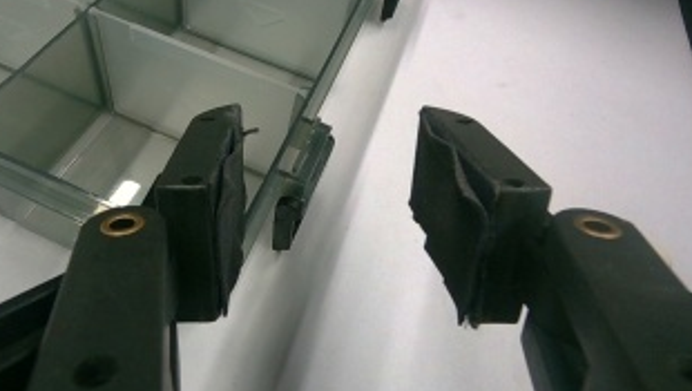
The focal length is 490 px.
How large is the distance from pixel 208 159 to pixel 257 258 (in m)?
0.063

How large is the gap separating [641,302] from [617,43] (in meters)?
0.225

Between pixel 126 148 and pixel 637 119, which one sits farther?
pixel 637 119

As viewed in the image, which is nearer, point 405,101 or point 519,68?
point 405,101

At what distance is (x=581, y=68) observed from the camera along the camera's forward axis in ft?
0.751

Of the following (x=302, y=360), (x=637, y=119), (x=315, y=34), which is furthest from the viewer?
(x=637, y=119)

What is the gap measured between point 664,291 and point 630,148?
0.527 ft

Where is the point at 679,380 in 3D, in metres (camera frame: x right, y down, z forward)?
(0.033, 0.019, 0.053)

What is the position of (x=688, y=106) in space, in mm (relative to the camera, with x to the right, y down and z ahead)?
(153, -40, 230)

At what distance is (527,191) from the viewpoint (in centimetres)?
7.9

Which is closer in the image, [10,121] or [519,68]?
[10,121]

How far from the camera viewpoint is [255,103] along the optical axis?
127 millimetres

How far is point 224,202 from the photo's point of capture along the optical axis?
0.083m

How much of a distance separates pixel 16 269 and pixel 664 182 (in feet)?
0.733

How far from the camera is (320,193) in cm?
15.7

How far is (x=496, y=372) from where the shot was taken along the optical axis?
5.48 inches

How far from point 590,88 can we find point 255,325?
180 mm

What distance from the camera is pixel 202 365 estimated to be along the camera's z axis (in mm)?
120

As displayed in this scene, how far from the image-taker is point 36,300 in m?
0.066

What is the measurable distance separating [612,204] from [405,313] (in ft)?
0.313

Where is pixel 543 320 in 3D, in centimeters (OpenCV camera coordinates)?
(3.1, 1.9, 8.0)

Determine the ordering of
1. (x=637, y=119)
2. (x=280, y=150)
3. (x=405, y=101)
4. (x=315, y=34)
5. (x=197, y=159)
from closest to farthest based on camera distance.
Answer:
1. (x=197, y=159)
2. (x=280, y=150)
3. (x=315, y=34)
4. (x=405, y=101)
5. (x=637, y=119)

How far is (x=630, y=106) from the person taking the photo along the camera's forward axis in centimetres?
22.1
